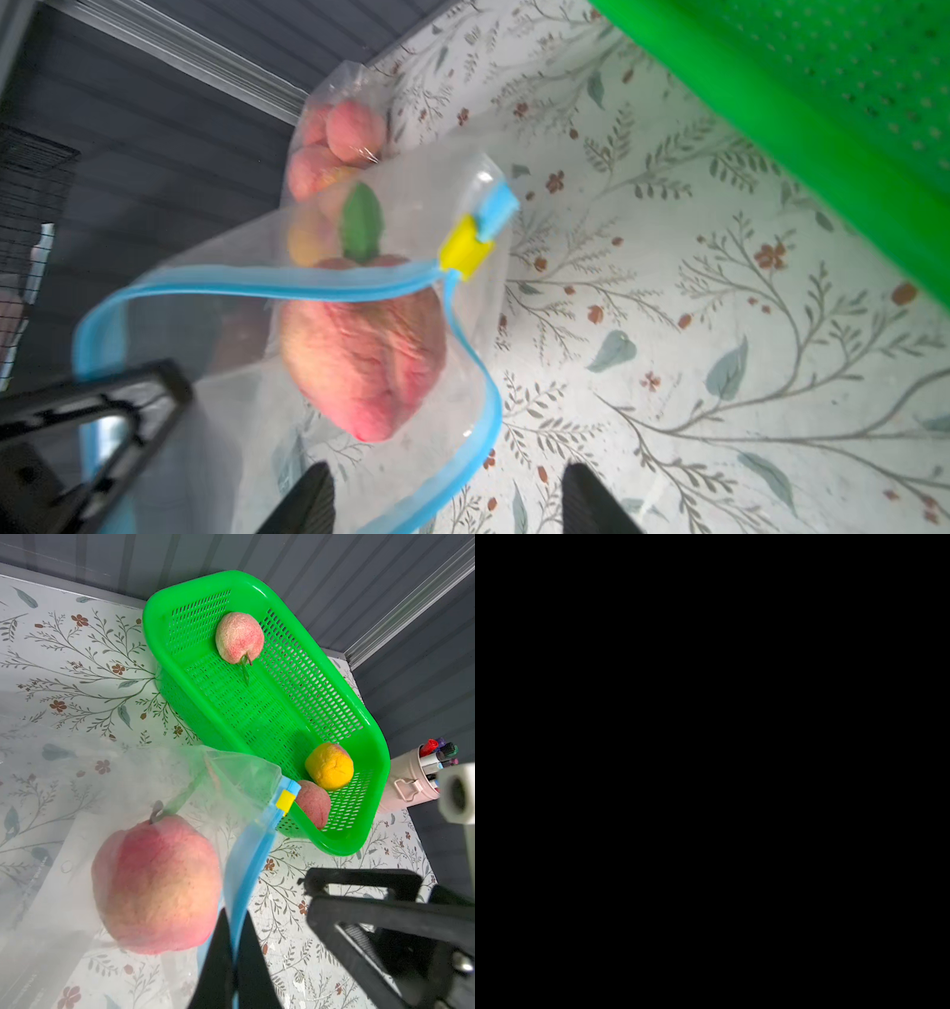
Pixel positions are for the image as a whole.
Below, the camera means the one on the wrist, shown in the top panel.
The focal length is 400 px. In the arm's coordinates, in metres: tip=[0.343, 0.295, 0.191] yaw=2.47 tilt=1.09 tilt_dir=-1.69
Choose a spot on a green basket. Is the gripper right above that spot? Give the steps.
Green basket: at (823, 63)
Going straight down, the gripper lands at: (687, 459)
Gap right in the picture ~ 0.102 m
Gap up in the picture ~ 0.174 m
Picture right, in the arm's axes = (cos(yaw), sin(yaw)) = (cos(2.47), sin(2.47)) = (-0.783, 0.622)
Picture up, in the arm's axes = (-sin(yaw), cos(yaw)) = (-0.622, -0.783)
Move = gap right * picture right + gap up * picture up = 0.102 * (-0.783, 0.622) + 0.174 * (-0.622, -0.783) = (-0.188, -0.073) m
New position = tip + move = (0.343, 0.295) + (-0.188, -0.073) = (0.155, 0.222) m
Distance to move = sqrt((-0.188)**2 + (-0.073)**2) = 0.202 m
Lined up (within 0.02 m)? 0.202 >= 0.02, so no
